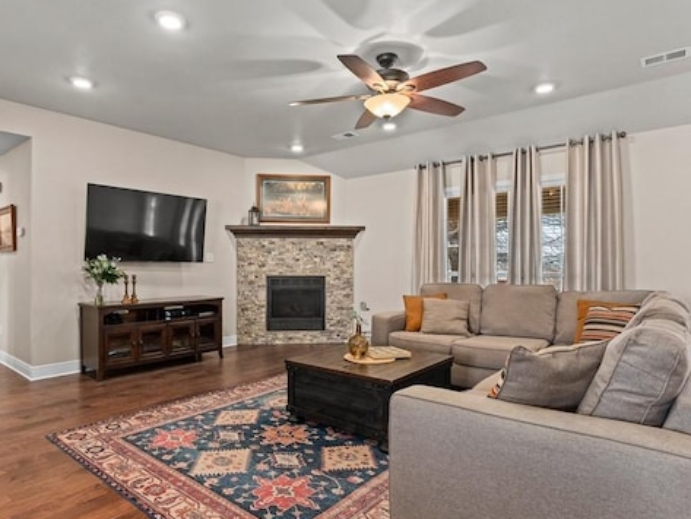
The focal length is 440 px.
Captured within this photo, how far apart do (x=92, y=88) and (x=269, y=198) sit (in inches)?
115

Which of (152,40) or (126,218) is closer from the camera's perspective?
(152,40)

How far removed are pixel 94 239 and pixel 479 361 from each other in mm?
4044

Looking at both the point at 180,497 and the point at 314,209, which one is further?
the point at 314,209

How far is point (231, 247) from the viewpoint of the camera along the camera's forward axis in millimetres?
6206

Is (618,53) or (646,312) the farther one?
(618,53)

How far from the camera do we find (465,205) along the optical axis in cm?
548

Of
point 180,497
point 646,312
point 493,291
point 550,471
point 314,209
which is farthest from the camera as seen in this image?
point 314,209

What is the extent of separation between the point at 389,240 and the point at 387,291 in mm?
725

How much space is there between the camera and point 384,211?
6378 mm

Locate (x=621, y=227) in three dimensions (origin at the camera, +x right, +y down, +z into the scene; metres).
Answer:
(2.69, -0.31, 4.54)

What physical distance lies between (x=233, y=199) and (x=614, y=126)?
4539 mm

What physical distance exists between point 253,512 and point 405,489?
2.54 feet

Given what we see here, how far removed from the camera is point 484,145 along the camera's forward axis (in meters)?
5.23

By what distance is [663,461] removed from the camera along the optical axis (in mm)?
1230

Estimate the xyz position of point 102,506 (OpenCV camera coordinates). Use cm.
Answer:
(-114, 116, 199)

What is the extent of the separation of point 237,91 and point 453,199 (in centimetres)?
307

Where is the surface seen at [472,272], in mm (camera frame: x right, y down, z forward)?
(1505, 163, 5416)

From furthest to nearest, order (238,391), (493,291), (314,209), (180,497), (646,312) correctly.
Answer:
(314,209), (493,291), (238,391), (646,312), (180,497)

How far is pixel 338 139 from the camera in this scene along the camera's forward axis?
5.53 m

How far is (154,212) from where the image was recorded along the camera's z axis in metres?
5.09

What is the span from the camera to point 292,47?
3126mm

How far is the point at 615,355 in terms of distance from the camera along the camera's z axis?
4.99 feet
